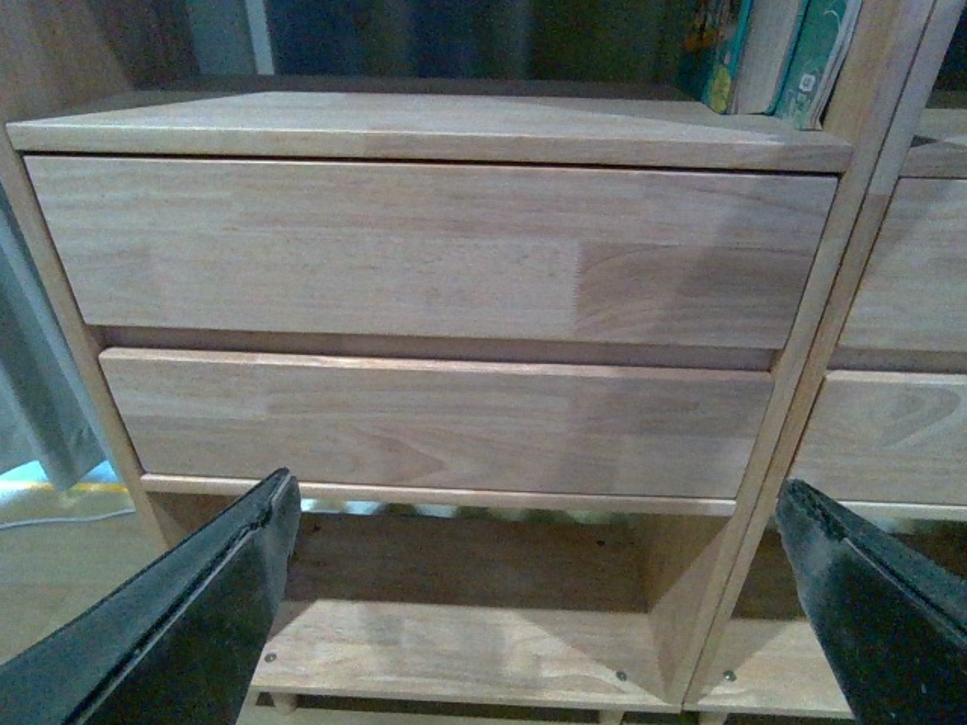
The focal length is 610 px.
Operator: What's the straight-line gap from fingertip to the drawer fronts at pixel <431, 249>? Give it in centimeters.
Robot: 34.3 cm, roughly.
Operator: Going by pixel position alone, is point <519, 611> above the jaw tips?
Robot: No.
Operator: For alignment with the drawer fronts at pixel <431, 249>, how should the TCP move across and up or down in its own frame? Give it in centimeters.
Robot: Move 4.4 cm to the left and 6.9 cm down.
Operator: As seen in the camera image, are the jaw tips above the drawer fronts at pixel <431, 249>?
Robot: No.
